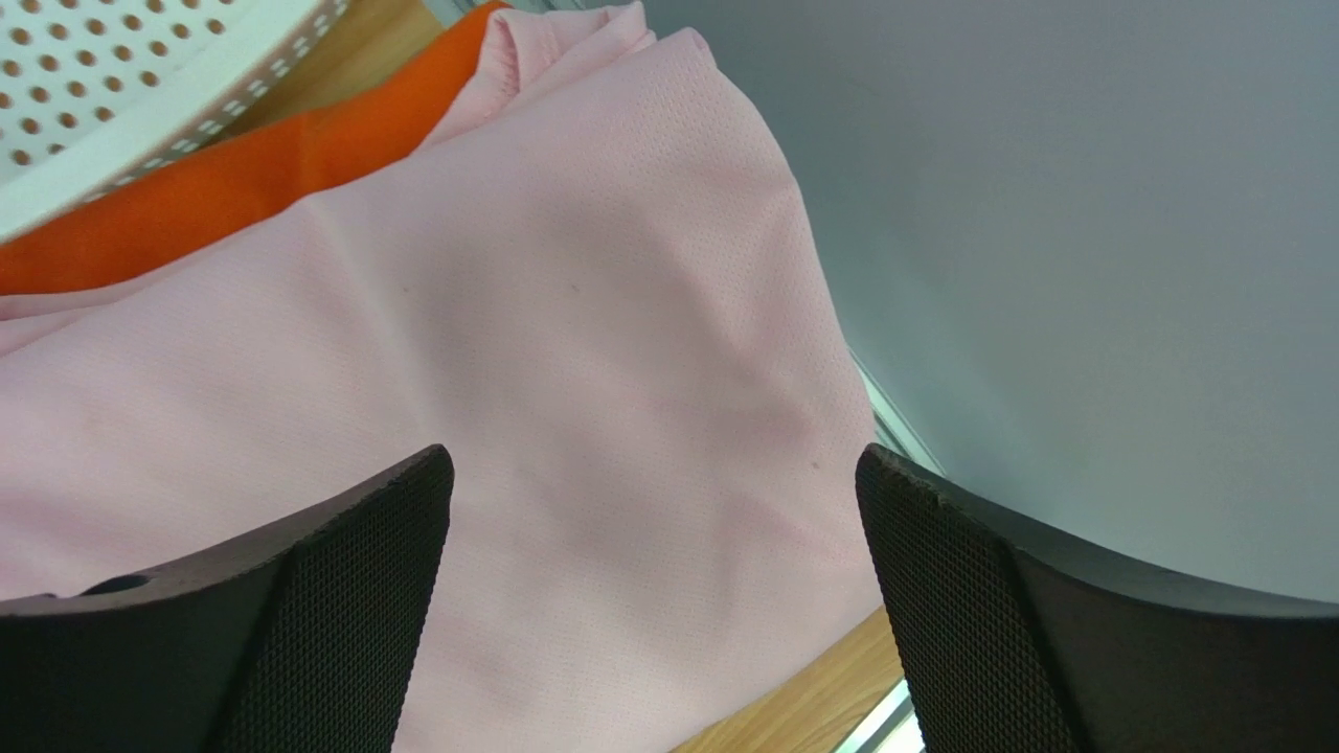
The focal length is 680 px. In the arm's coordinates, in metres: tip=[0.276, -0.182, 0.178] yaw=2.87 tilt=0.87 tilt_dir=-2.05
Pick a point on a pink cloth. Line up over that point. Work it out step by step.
Pink cloth: pixel (634, 592)
Going straight down, the gripper lands at: (611, 422)
Error right in the image ≈ 0.006 m
Error up in the image ≈ -0.054 m
Image right, in the arm's axes = (cos(yaw), sin(yaw)) = (cos(2.87), sin(2.87)) = (-0.963, 0.268)
Image up, in the arm's axes = (-sin(yaw), cos(yaw)) = (-0.268, -0.963)
Move = error right × image right + error up × image up = 0.006 × (-0.963, 0.268) + (-0.054) × (-0.268, -0.963) = (0.009, 0.054) m
Goal = tip + move = (0.276, -0.182) + (0.009, 0.054) = (0.285, -0.128) m
Length of the move = √(0.009² + 0.054²) = 0.055 m
Lined up already (within 0.02 m)? 0.055 ≥ 0.02, so no
